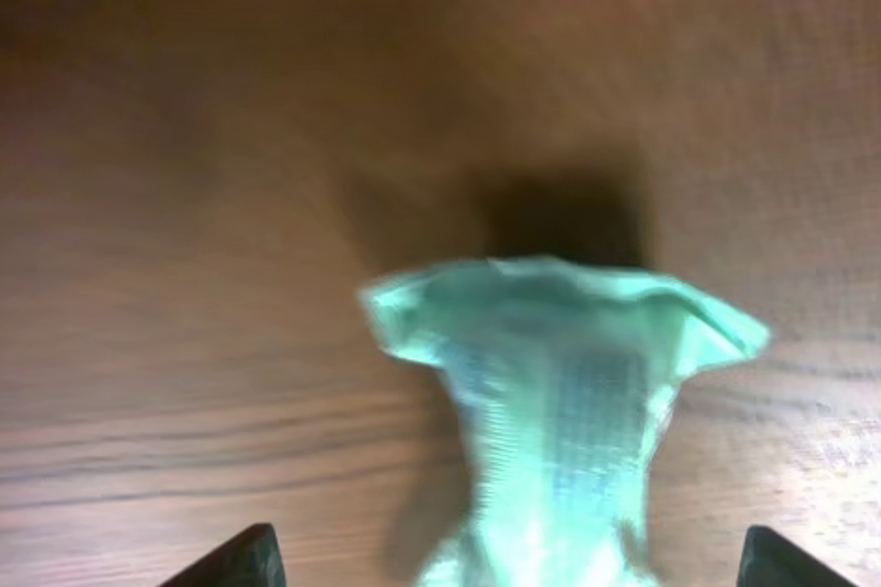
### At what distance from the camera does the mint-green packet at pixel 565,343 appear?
around 4.8 inches

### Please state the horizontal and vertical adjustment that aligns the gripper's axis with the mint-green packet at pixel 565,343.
right by 0.4 inches and up by 0.7 inches

